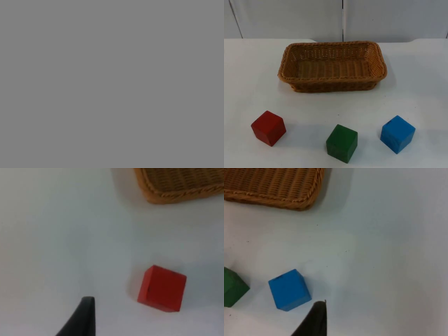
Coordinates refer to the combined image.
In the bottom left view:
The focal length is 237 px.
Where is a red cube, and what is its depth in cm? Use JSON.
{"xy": [162, 288], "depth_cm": 31.7}
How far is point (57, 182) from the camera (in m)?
0.411
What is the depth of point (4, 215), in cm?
38.7
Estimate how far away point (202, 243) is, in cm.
39.3
